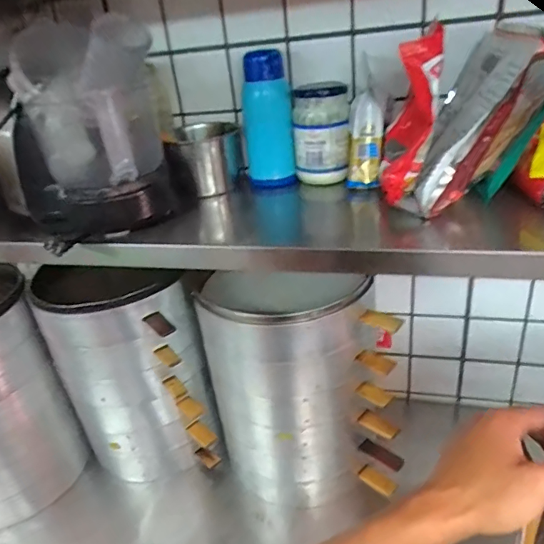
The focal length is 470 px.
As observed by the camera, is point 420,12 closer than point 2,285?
Yes

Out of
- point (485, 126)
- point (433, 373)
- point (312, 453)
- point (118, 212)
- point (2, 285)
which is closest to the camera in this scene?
point (485, 126)

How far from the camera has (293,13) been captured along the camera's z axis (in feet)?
2.29

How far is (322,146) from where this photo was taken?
71.2 cm

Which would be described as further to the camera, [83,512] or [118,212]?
[83,512]

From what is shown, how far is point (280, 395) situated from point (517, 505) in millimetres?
422

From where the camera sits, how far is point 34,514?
850 mm

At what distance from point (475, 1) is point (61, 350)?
0.79m

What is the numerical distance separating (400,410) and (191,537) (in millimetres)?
486

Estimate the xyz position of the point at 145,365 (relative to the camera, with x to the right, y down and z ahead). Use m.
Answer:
(-0.208, 0.153, 0.772)

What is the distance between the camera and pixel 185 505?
2.822ft

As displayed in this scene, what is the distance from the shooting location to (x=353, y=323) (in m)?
0.67

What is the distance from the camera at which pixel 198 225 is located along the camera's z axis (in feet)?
2.49

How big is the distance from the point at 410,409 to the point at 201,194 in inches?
24.69

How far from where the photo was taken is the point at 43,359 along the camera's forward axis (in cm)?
85.0

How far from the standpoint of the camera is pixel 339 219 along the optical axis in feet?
2.46

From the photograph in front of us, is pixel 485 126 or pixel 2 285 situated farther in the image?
pixel 2 285

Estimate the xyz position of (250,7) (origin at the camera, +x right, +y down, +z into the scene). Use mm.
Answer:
(-34, -413, 733)

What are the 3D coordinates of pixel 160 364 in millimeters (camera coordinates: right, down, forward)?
(-185, 154, 784)

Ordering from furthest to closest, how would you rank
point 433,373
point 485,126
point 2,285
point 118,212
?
point 433,373, point 2,285, point 118,212, point 485,126

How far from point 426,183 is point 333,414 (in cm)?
37.3

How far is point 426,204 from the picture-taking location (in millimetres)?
603

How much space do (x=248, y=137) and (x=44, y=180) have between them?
12.18 inches
